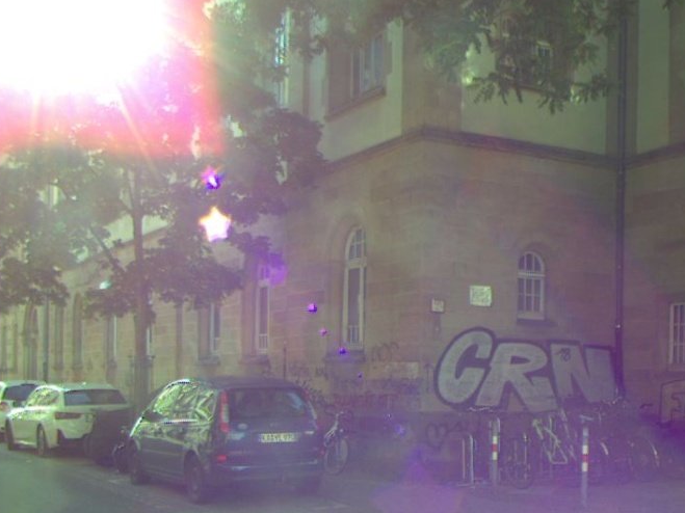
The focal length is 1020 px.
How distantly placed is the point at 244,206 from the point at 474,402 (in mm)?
6756

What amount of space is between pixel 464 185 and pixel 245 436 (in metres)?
5.72

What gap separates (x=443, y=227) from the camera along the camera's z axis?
16.0m

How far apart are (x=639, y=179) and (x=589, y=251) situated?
1.41 m

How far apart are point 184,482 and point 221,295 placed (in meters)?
10.1

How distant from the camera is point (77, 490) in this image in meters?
12.7

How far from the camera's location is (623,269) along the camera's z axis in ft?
57.2

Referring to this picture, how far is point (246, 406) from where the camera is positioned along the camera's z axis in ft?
42.1

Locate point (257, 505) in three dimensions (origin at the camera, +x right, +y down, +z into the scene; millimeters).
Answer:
(-994, 2791, 11790)

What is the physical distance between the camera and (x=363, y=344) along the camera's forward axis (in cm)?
1700

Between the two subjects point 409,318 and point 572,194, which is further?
point 572,194

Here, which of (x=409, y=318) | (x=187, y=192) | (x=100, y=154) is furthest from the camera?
(x=187, y=192)

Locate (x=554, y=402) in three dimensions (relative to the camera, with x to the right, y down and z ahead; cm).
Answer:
(326, 215, 1551)

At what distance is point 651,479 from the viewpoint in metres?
14.3

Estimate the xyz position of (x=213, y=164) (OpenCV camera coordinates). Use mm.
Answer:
(-2416, -1635, 19694)

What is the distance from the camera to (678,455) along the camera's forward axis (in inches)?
622

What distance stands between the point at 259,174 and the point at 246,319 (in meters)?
5.75

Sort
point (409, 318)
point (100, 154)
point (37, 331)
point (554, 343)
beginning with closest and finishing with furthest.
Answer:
point (409, 318) → point (554, 343) → point (100, 154) → point (37, 331)

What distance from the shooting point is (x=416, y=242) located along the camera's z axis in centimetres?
1578

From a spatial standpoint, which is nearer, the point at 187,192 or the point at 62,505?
the point at 62,505

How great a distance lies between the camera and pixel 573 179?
17.4 metres

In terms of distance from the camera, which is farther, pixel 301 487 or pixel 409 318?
pixel 409 318

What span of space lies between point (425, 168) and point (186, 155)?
16.0ft
